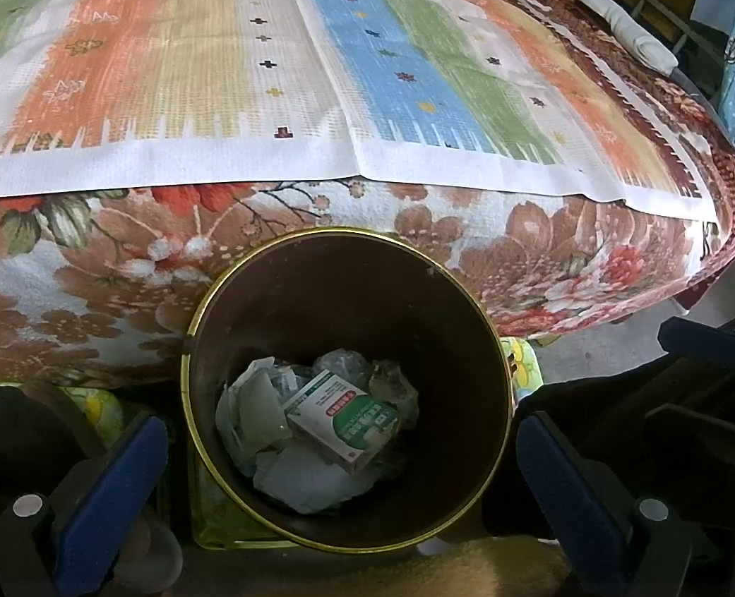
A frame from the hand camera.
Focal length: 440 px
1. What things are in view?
Bin, small box, crumpled plastic, striped cloth, floral cloth, gripper jaws
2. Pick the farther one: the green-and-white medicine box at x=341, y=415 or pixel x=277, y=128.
green-and-white medicine box at x=341, y=415
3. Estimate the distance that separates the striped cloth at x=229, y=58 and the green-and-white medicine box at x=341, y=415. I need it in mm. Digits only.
360
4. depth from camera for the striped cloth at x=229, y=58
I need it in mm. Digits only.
355
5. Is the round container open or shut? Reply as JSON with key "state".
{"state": "open"}
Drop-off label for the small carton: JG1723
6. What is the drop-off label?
The drop-off label is JG1723.
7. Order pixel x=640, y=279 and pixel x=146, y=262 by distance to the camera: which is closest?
pixel x=146, y=262
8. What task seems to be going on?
Throwing away rubbish
